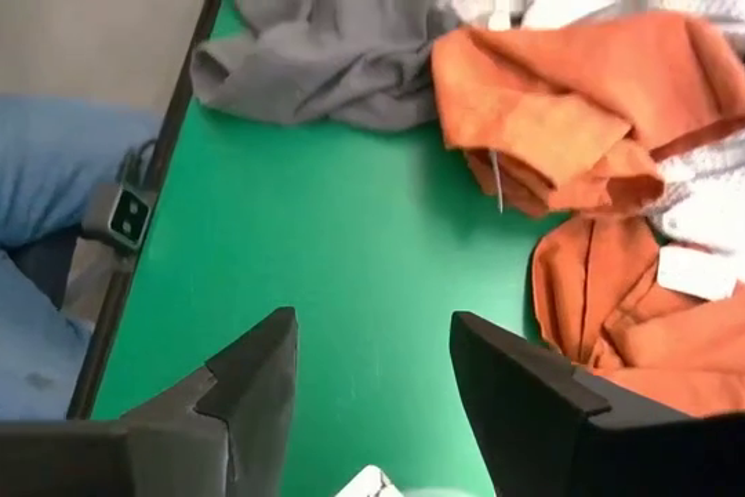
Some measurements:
In the image, the sideways direction toward the orange towel near (591, 98) for the gripper is right.
On the horizontal axis of the image, the dark grey towel near (330, 55) is positioned relative to the gripper on the left.
